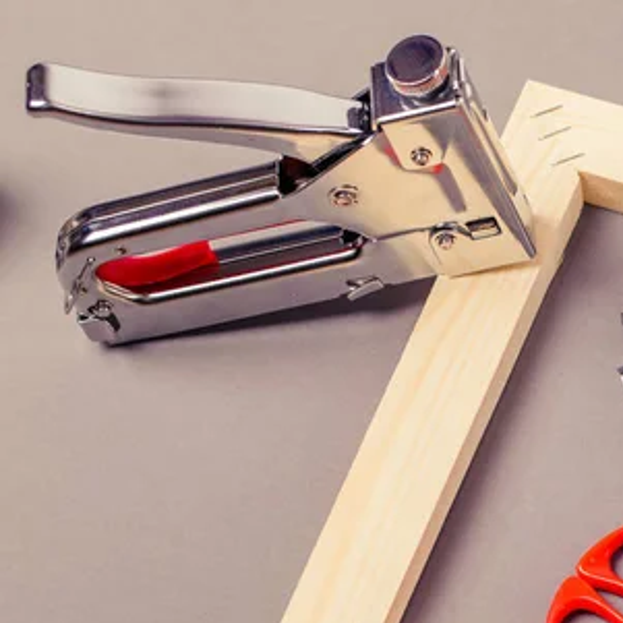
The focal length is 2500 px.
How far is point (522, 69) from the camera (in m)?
0.989
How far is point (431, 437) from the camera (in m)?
0.880
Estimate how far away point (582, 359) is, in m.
0.912
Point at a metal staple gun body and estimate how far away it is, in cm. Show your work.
Location: (292, 205)
Edges: (61, 230), (508, 164)
Apparent span = √((508 − 61)² + (230 − 164)²) = 452 px
Physical span ≈ 15.7 cm
Distance from the camera = focal length × physical span / apparent span = 2500 × 15.7 / 452 = 86.8 cm
